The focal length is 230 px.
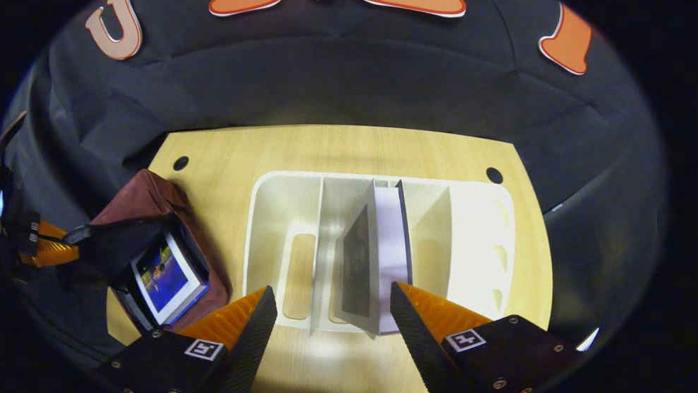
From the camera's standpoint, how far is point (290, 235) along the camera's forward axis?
0.426 m

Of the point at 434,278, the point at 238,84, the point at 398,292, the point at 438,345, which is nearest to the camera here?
the point at 438,345

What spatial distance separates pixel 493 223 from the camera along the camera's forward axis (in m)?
0.261

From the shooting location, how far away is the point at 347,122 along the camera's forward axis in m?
0.548

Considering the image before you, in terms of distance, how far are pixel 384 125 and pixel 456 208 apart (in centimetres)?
36.4

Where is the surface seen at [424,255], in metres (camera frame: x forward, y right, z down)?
(0.364, 0.130, 0.113)

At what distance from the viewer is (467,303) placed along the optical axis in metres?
0.220

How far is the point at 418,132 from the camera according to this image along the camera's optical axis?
58.2cm

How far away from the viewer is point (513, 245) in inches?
9.54

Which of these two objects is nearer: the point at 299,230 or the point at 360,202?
the point at 360,202

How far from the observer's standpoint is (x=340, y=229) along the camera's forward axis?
1.382 feet

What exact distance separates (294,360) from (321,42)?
24.78 inches

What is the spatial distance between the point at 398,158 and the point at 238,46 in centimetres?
43.9

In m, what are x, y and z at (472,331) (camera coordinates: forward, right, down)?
(0.070, 0.054, 0.063)

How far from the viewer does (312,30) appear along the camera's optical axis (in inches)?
10.24

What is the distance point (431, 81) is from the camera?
1.187 ft

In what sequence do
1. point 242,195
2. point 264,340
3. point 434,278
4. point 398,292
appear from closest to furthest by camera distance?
point 264,340 → point 398,292 → point 434,278 → point 242,195

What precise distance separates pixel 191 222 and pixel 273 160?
0.855 ft

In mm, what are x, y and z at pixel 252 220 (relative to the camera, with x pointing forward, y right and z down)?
(268, -121, 35)

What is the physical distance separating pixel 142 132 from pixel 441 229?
880 mm

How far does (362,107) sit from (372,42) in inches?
8.15

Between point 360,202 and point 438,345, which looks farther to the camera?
point 360,202
